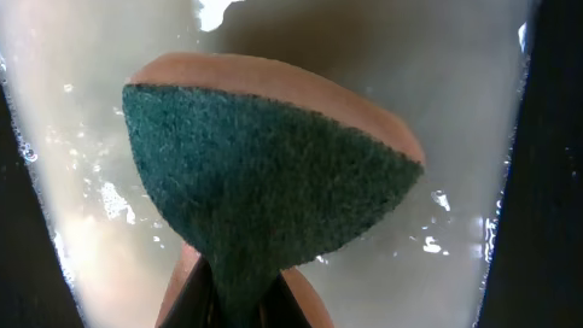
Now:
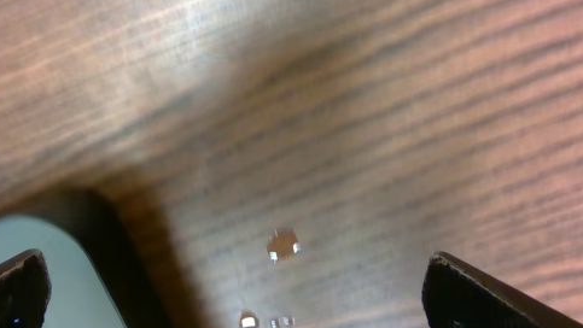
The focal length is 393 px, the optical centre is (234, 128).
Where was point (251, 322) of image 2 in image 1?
out of view
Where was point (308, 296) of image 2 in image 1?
out of view
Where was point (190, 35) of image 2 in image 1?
out of view
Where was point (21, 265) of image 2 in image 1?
on the gripper
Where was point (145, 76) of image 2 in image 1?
out of view
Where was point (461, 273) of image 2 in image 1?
on the gripper
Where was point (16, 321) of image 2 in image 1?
on the gripper
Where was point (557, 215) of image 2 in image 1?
out of view
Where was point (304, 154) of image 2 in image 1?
out of view
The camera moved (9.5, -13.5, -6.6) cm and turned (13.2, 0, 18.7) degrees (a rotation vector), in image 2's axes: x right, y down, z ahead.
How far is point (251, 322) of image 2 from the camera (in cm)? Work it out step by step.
Same point in image 1: out of view, so can't triangulate
Depth by eye ≈ 17.8 cm
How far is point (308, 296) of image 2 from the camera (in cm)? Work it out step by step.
Same point in image 1: out of view, so can't triangulate
Depth by eye ≈ 17.4 cm
